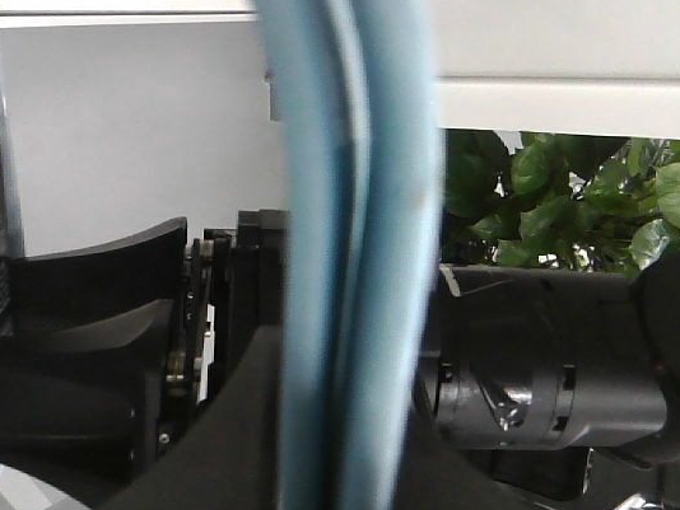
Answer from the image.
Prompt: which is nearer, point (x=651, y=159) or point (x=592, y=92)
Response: Point (x=592, y=92).

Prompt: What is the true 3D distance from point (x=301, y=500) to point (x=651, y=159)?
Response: 55.7 in.

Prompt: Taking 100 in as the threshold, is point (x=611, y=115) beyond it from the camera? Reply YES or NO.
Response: NO.

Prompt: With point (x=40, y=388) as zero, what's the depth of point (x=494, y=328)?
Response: 3.3 in.

